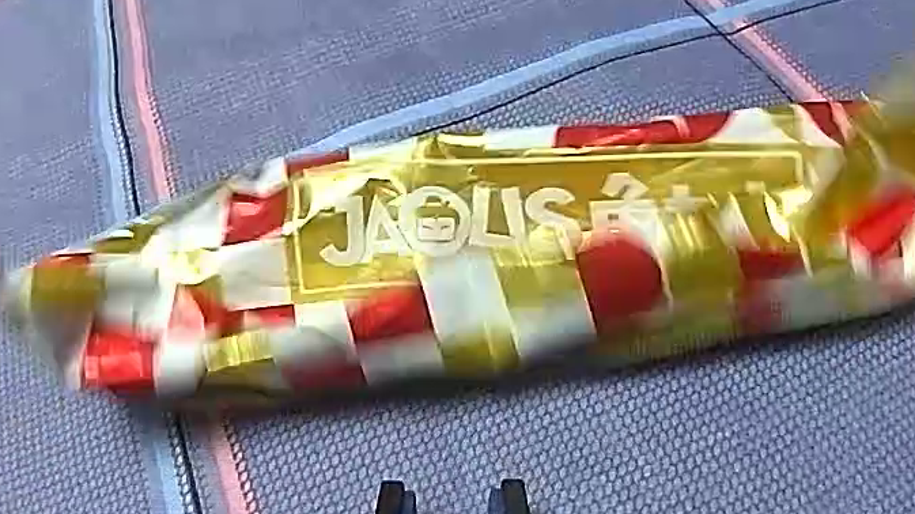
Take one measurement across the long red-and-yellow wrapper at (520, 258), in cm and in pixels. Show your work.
Physical size ≈ 4.0 cm
Endpoints: (493, 131), (542, 362)
Apparent size = √((542 − 493)² + (362 − 131)²) = 236 px
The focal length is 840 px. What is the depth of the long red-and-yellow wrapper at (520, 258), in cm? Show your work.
Distance from the camera = focal length × physical size / apparent size = 840 × 4.0 / 236 = 14.2 cm
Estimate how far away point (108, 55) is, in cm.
22.2
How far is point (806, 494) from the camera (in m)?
0.126
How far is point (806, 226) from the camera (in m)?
0.132
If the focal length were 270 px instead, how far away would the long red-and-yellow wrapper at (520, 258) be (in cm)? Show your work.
Distance from the camera = focal length × physical size / apparent size = 270 × 4.0 / 236 = 4.6 cm
